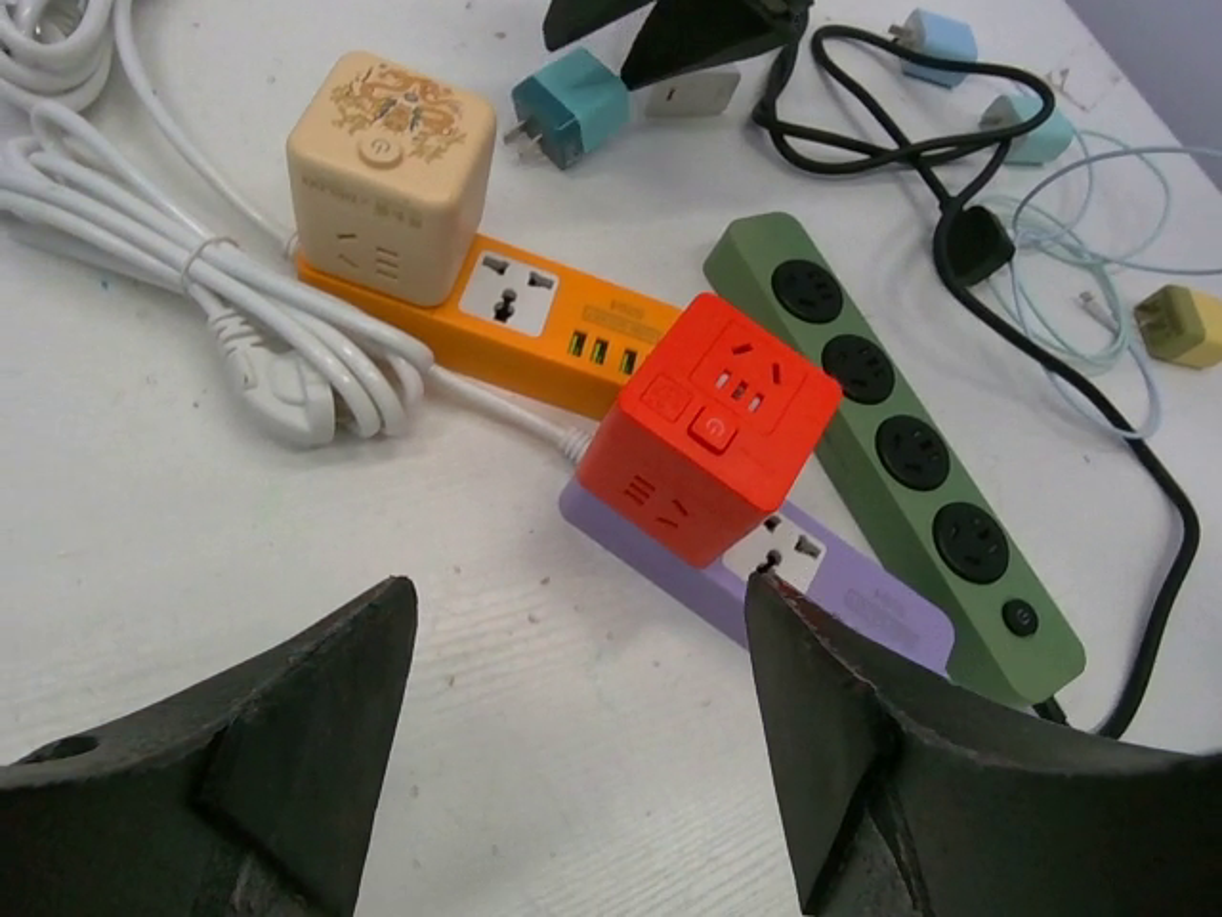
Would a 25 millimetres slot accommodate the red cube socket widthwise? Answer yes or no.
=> No.
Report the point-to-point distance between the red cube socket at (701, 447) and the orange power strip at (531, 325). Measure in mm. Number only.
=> 106
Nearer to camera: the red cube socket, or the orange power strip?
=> red cube socket
